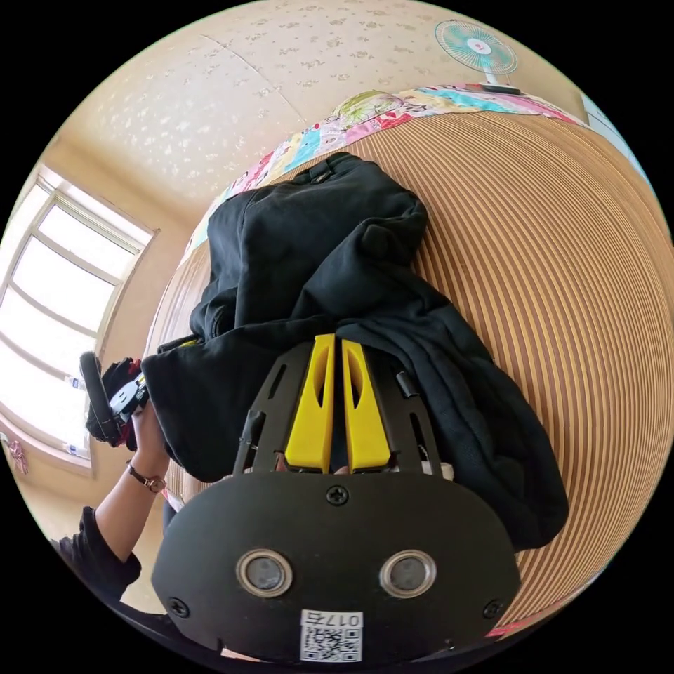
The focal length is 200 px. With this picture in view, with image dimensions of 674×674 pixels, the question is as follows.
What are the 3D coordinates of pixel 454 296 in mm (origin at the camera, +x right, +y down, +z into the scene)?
(88, -35, 127)

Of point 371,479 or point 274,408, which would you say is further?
point 274,408

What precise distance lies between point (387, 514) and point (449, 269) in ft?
0.529

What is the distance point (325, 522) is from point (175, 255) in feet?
6.287

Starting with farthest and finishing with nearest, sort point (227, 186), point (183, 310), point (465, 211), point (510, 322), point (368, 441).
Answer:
point (227, 186)
point (183, 310)
point (465, 211)
point (510, 322)
point (368, 441)

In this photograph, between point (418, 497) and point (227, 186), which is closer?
point (418, 497)

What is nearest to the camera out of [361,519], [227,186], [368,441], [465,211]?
[361,519]

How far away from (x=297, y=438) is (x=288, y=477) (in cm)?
1.8

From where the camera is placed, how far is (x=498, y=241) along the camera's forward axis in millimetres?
119

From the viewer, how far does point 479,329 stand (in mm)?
112

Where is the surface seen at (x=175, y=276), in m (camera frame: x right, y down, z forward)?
(-0.793, -0.338, 0.765)

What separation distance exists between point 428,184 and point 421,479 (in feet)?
0.921

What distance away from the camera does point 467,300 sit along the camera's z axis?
0.122 metres

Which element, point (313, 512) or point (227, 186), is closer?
point (313, 512)

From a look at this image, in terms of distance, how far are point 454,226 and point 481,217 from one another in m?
0.032

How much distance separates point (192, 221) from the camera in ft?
4.088

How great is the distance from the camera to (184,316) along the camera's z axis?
1.472ft

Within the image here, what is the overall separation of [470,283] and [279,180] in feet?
1.986

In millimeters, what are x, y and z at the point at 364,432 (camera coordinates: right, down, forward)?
(11, 32, 68)

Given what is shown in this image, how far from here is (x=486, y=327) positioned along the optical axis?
0.109m

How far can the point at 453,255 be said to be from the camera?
13.6cm

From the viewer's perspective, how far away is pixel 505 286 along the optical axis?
109 mm

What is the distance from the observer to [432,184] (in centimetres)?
17.3
